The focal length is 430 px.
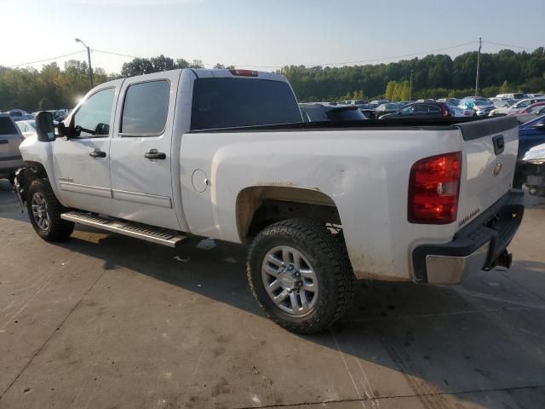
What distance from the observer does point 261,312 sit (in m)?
3.68

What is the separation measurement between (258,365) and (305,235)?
94 centimetres

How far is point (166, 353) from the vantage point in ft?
10.1

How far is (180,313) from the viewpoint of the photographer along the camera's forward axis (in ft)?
12.1

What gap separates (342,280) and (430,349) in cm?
81

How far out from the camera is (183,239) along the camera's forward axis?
3.87 metres

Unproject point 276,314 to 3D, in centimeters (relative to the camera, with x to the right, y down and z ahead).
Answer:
(3, 85, 331)

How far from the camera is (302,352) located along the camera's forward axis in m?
3.04

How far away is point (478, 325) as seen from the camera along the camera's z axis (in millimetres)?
3346

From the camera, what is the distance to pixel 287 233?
305 centimetres

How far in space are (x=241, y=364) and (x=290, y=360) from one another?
341 millimetres

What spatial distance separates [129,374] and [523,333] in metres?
2.85

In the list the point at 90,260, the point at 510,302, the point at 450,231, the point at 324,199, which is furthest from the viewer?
the point at 90,260

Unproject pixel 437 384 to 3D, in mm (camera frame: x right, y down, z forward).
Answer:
(1022, 1117, 2648)

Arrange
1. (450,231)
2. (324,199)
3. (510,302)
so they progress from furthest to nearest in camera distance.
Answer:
1. (510,302)
2. (324,199)
3. (450,231)

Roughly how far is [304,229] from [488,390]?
1496 mm

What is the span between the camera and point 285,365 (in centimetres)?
290

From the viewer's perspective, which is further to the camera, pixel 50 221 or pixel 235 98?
pixel 50 221

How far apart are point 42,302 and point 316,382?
2.75 metres

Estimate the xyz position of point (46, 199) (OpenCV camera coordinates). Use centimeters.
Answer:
(-284, -6, 537)

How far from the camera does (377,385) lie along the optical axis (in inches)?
105

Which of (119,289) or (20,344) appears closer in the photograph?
(20,344)
